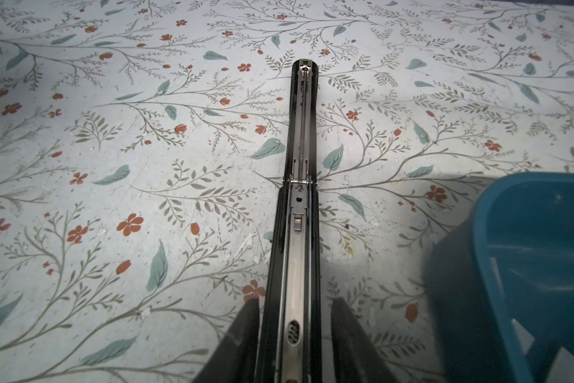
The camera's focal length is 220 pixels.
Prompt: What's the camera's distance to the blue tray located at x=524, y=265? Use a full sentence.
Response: The distance from the camera to the blue tray is 14.9 centimeters.

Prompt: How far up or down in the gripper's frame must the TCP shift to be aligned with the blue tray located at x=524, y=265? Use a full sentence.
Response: The gripper's vertical error to the blue tray located at x=524, y=265, expressed in its own frame, is 2.5 centimeters down.

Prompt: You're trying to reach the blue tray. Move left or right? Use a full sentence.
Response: To grasp the blue tray, the jaws have to slide right.

